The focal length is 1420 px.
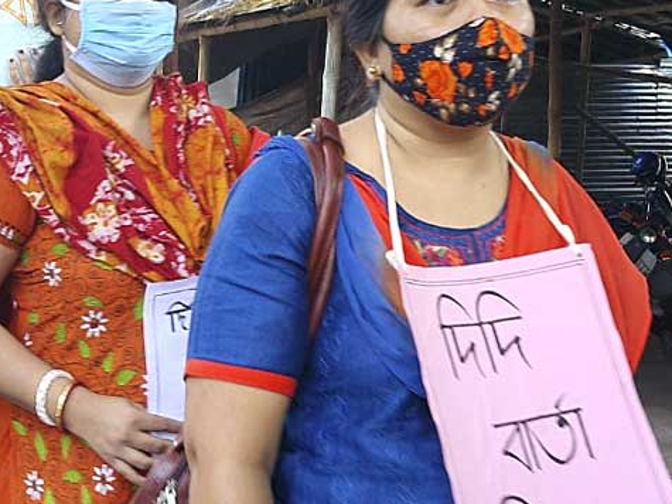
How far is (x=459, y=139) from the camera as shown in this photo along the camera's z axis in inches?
73.4

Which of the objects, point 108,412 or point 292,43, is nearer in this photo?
point 108,412

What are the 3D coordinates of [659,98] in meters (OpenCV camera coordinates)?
(3.28, -1.55, 14.31)

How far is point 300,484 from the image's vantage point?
1740 millimetres

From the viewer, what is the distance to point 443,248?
1.75m

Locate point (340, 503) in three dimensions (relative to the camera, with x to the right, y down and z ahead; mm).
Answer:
(5, 303, 1711)

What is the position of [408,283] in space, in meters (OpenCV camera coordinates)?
(0.08, 0.04, 1.65)

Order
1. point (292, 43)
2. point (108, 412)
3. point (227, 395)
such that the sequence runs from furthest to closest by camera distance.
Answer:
point (292, 43) > point (108, 412) > point (227, 395)

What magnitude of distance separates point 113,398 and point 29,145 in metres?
0.47

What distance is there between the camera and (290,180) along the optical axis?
67.1 inches

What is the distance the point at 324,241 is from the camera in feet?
5.56

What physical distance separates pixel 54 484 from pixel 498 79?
3.79 ft

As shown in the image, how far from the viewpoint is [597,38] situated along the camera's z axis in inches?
522

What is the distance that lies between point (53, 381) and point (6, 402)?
21 cm

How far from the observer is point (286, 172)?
1713mm

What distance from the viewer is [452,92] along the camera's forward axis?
1.80 meters

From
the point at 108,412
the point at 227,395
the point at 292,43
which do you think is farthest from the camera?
the point at 292,43

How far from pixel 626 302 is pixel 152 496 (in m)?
0.67

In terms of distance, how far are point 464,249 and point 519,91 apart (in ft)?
0.82

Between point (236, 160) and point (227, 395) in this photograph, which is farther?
point (236, 160)

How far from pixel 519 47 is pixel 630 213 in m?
9.14

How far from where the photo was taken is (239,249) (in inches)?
66.5

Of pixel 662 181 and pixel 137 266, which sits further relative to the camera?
pixel 662 181
